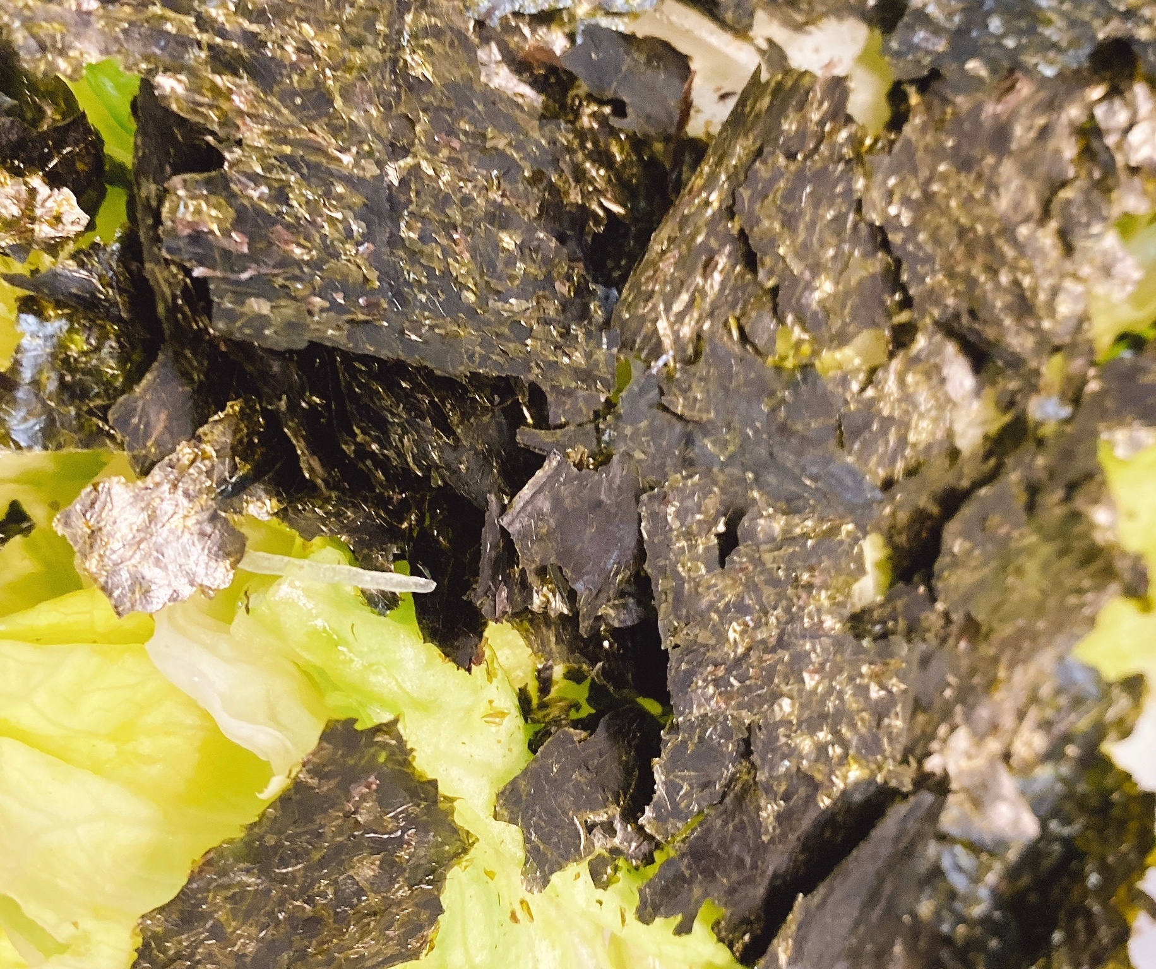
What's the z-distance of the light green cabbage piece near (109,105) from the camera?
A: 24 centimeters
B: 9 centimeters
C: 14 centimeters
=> B
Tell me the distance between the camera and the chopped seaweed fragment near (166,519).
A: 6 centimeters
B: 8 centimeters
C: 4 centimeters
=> B
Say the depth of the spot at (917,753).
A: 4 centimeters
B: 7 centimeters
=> B
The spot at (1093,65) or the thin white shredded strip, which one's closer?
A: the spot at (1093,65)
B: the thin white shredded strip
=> A
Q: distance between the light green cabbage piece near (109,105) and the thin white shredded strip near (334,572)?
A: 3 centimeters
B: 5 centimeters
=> B
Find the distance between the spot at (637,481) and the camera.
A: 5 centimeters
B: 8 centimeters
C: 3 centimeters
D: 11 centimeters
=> B
